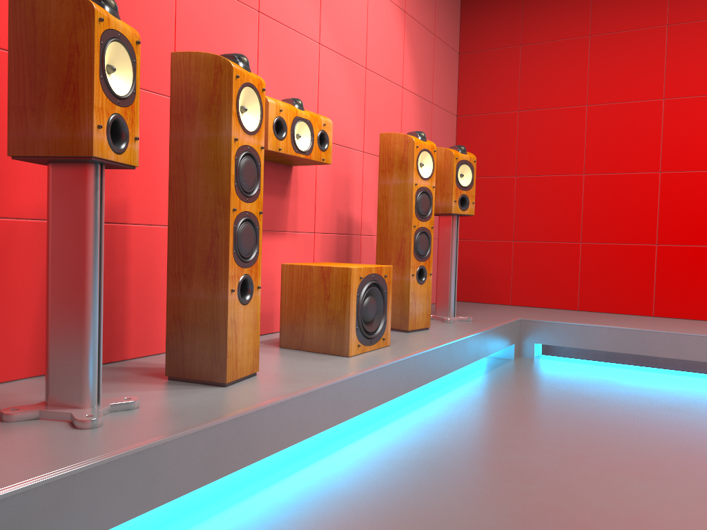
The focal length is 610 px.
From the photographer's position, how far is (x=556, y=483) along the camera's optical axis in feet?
6.07

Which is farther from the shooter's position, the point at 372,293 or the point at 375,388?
the point at 372,293

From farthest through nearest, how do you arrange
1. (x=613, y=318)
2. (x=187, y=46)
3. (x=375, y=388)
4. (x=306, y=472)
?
(x=613, y=318) > (x=187, y=46) > (x=375, y=388) > (x=306, y=472)

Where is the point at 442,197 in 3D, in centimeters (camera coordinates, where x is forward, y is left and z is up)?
(363, -53, 40)

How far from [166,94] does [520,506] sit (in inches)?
74.7

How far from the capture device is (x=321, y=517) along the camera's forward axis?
1576mm

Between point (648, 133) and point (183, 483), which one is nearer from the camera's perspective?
point (183, 483)

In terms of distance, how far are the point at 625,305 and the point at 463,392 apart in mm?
1993

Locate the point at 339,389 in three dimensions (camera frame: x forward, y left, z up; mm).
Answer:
(2038, 47, -415)

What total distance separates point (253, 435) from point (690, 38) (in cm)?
404

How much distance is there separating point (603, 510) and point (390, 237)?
182 cm

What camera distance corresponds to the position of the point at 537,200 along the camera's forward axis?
4.64 m

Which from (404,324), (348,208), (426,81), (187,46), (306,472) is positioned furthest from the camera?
(426,81)

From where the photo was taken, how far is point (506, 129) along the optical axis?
15.6ft

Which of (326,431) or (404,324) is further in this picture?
(404,324)

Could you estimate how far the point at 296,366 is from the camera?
2.24 metres

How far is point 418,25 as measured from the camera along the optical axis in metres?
4.26

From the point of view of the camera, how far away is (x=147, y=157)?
2.29 m

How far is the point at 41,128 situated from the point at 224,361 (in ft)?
2.73

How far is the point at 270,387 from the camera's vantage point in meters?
1.91

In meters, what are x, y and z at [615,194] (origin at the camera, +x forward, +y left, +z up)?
(4.36, -1.87, 0.50)

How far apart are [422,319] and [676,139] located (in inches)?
92.3

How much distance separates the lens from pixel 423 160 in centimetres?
321
